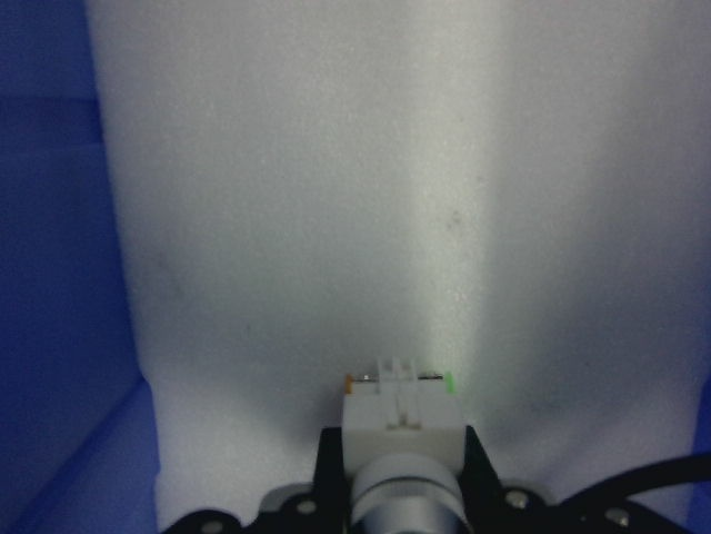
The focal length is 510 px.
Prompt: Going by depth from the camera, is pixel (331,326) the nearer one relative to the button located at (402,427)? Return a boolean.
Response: false

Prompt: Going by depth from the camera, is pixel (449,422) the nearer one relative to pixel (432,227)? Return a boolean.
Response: true

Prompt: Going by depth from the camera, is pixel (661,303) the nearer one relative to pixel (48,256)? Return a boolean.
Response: false

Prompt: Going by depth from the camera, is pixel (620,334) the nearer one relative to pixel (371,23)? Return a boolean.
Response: false

